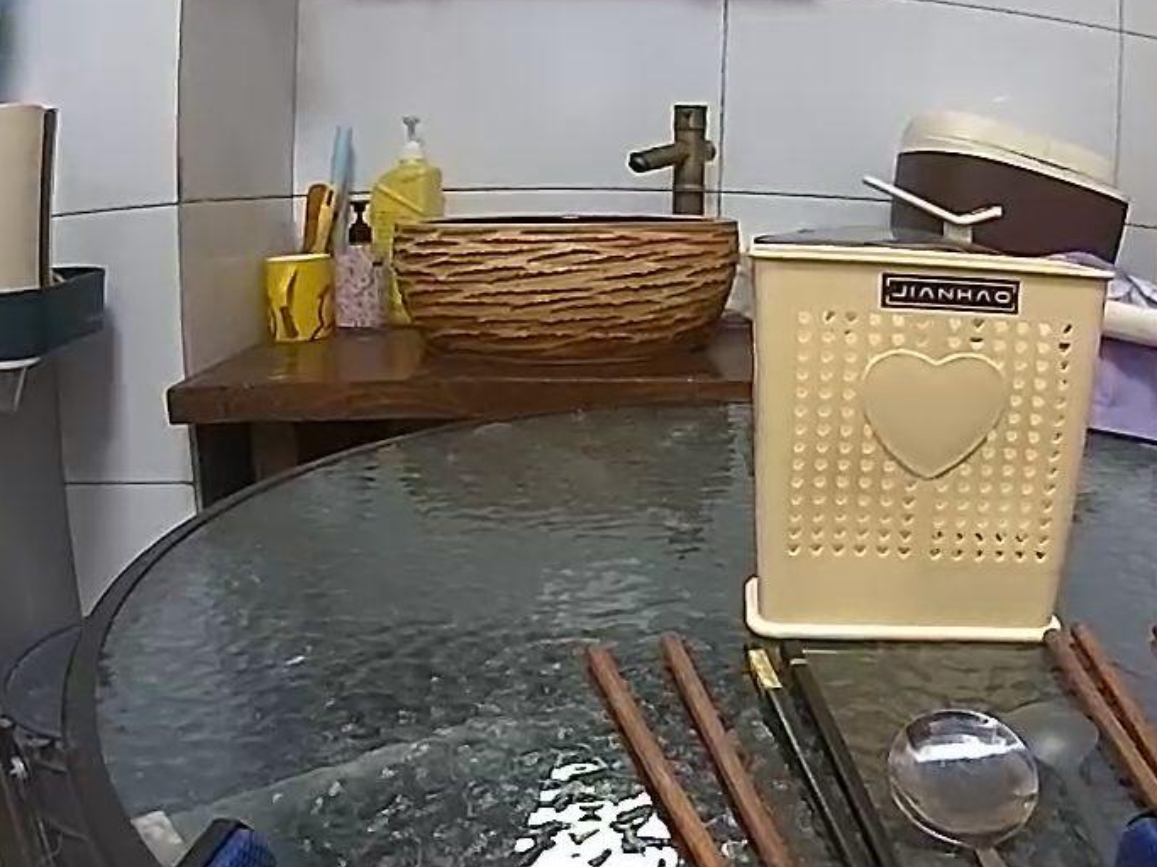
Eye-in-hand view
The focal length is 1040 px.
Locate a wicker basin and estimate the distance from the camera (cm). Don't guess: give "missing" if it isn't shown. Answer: column 568, row 290, 99.7 centimetres
